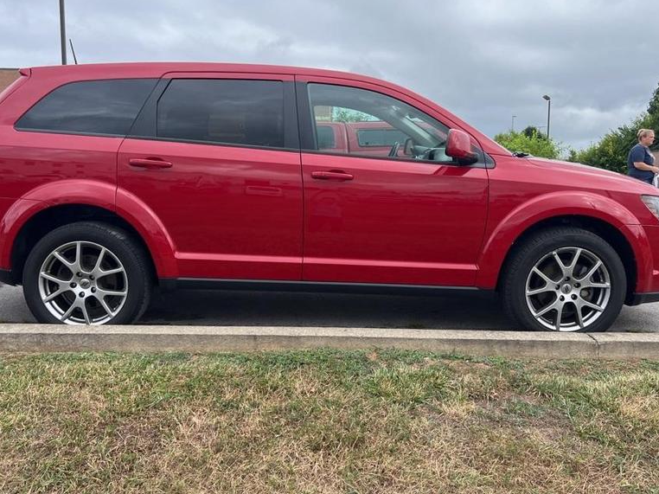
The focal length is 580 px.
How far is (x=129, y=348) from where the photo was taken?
3.28 meters

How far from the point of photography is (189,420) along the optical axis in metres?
2.46

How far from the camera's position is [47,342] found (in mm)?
3253

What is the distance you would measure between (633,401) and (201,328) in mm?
2282

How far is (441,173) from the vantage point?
3660 millimetres

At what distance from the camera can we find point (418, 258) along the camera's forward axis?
147 inches

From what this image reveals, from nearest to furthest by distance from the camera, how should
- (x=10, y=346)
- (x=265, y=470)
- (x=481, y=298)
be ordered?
1. (x=265, y=470)
2. (x=10, y=346)
3. (x=481, y=298)

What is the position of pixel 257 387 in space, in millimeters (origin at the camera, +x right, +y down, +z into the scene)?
(-342, 663, 2731)

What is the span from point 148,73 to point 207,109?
49cm

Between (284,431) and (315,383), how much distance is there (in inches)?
16.0

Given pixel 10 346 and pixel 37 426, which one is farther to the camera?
pixel 10 346

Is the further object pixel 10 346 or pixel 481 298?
pixel 481 298

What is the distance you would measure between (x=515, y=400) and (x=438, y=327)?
1.44m

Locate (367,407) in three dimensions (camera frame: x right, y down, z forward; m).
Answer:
(0.17, 0.72, 2.57)

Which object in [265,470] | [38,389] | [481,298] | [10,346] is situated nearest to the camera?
[265,470]

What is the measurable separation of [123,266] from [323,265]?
1273mm

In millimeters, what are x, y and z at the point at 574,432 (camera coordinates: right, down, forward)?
(1046, 789, 2464)

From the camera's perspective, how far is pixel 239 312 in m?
4.46

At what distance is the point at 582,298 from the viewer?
372 cm

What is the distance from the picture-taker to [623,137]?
104ft

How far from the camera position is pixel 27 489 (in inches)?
81.3

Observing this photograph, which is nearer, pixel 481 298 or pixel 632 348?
pixel 632 348

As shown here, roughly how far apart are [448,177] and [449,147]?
0.20 m
